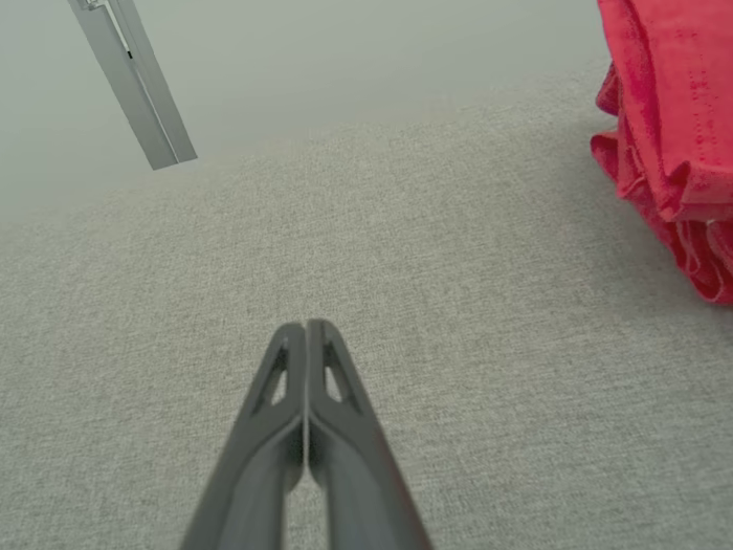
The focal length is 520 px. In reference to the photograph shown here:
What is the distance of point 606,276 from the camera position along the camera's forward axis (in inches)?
8.85

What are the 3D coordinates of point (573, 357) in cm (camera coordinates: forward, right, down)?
(19.7, 7.3, 3.0)

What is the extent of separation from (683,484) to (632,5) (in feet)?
0.569

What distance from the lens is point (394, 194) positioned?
0.299 metres

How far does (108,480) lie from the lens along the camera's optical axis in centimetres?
18.4

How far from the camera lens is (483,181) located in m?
0.293

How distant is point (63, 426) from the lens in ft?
0.676

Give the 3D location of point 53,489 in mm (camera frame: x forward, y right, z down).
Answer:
(185, -122, 85)

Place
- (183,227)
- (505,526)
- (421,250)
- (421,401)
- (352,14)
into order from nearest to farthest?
1. (505,526)
2. (421,401)
3. (421,250)
4. (183,227)
5. (352,14)

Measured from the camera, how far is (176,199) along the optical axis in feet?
1.170

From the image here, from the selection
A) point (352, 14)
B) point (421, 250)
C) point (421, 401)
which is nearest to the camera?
point (421, 401)

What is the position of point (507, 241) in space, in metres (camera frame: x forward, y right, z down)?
(0.251, 0.064, -0.015)

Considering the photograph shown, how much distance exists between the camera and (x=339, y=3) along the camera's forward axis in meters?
0.638

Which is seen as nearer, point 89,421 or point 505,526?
point 505,526

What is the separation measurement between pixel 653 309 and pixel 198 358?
183mm

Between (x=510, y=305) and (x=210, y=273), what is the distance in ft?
0.491

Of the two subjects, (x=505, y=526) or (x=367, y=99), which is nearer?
(x=505, y=526)

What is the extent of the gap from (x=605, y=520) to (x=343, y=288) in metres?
0.134

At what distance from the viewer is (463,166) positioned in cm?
31.1

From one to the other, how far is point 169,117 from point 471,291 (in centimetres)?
61.2

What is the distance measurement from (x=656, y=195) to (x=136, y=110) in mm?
681

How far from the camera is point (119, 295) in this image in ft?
0.885

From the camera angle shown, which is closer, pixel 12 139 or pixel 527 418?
pixel 527 418
